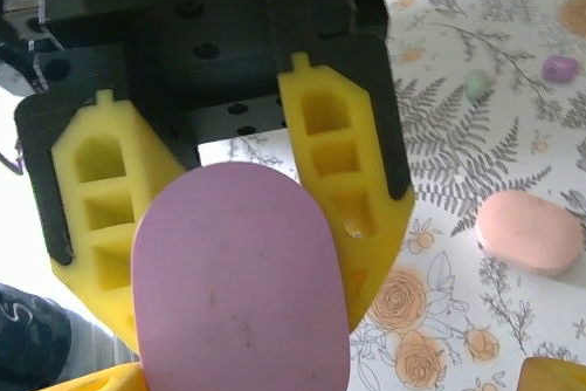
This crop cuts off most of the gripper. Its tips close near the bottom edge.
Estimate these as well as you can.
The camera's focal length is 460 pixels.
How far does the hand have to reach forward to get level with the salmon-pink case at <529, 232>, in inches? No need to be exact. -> 6
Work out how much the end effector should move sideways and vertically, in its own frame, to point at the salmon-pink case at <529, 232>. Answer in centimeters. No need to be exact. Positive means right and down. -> (11, 5)
